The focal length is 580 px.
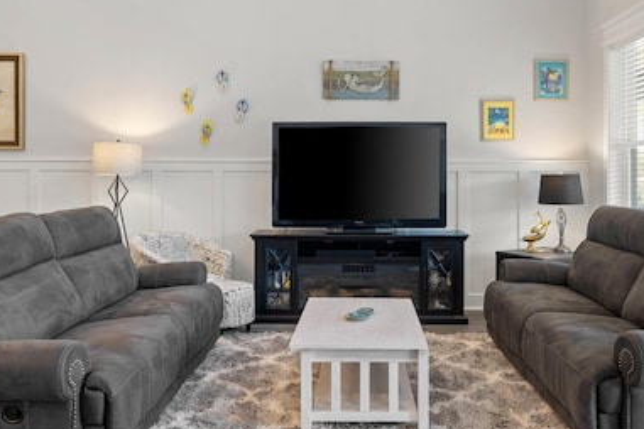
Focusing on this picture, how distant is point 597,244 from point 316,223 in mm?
2110

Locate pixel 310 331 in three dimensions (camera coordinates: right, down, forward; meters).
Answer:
(-0.05, 0.55, 2.80)

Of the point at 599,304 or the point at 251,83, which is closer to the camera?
the point at 599,304

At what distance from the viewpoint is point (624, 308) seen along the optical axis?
116 inches

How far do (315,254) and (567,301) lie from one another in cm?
200

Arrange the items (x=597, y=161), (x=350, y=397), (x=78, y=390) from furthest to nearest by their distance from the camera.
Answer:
(x=597, y=161) > (x=350, y=397) > (x=78, y=390)

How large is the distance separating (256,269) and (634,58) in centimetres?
332

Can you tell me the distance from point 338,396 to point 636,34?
10.8 ft

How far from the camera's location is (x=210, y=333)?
3.55 m

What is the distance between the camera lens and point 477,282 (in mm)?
5038

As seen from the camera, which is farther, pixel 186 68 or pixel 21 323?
pixel 186 68

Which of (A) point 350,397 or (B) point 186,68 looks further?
(B) point 186,68

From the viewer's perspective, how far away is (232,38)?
16.3 ft

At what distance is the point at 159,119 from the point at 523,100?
317 centimetres

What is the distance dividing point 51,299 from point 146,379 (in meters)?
0.72

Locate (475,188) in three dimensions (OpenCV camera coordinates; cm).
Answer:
(134, -23, 497)

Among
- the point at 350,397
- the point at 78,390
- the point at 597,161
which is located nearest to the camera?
the point at 78,390

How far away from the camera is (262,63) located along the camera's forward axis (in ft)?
16.4

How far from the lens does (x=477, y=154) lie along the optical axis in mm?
4975

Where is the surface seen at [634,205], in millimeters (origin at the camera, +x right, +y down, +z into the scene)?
(2366, -70, 4248)

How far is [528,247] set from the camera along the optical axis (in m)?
4.77

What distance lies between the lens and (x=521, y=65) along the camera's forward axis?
4.90 metres

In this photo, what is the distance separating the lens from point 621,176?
444 cm
